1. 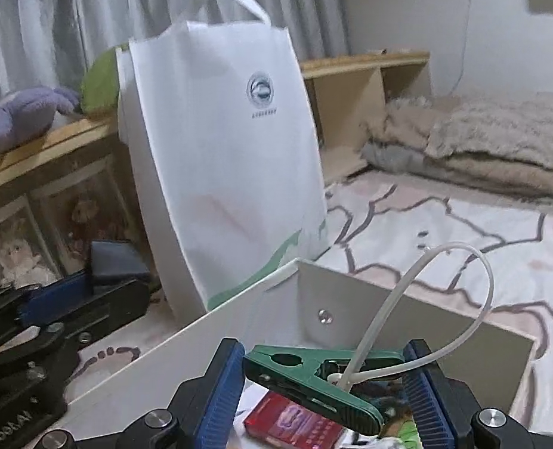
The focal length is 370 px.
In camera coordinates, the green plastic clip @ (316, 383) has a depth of 9.6 centimetres.
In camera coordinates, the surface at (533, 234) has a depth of 52.8 centimetres.
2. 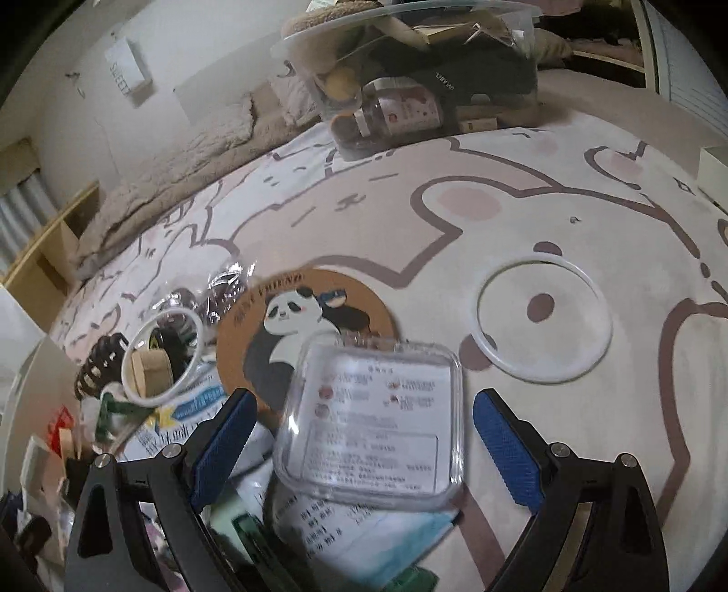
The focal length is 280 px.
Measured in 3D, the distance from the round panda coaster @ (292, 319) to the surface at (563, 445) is 13.6 centimetres.
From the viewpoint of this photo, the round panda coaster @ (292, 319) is 14.7 centimetres away.
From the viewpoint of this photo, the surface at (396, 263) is 18.8 centimetres away.
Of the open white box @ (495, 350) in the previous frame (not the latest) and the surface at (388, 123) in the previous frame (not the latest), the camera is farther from the surface at (388, 123) in the previous frame (not the latest).
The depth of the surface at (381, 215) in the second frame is 23.6 centimetres.
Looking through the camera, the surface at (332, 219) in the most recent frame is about 26.2 centimetres away.
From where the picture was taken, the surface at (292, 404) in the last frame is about 11.5 centimetres away.
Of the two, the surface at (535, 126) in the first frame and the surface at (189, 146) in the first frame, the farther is the surface at (535, 126) in the first frame.
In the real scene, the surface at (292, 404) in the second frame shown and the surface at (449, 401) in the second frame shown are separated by 6.8 centimetres, point to point.
